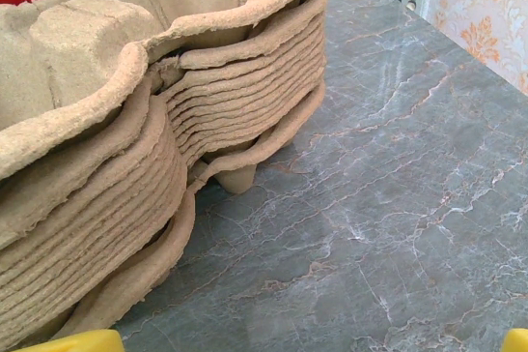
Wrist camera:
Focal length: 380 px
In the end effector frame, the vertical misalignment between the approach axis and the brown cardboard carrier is 2.1 inches up.
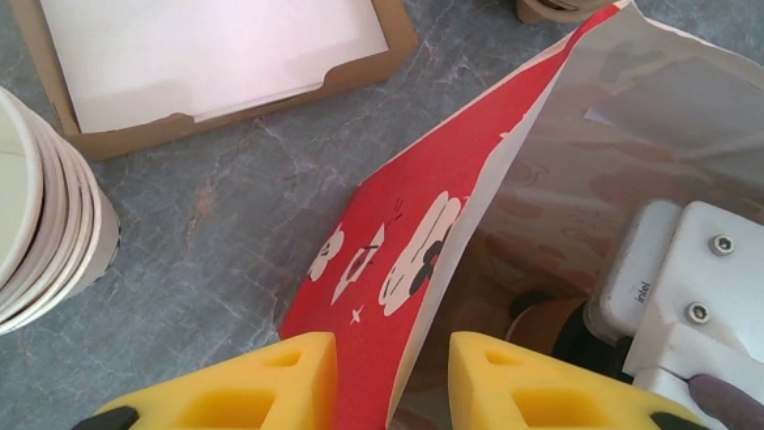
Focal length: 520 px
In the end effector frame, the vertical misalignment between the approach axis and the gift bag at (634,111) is 0.8 inches up.
